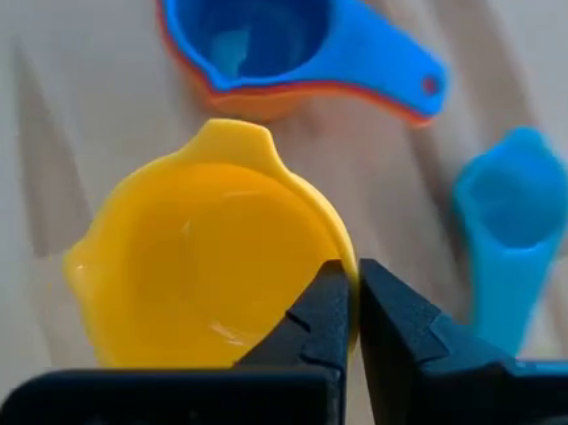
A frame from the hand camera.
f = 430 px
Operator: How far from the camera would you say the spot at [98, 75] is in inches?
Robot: 9.5 inches
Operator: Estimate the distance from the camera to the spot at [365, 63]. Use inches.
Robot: 7.6 inches
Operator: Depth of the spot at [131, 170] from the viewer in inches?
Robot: 9.3 inches
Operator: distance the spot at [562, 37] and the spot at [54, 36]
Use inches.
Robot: 12.2 inches
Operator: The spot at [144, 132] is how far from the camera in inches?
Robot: 9.4 inches
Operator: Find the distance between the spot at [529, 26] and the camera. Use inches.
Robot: 10.4 inches
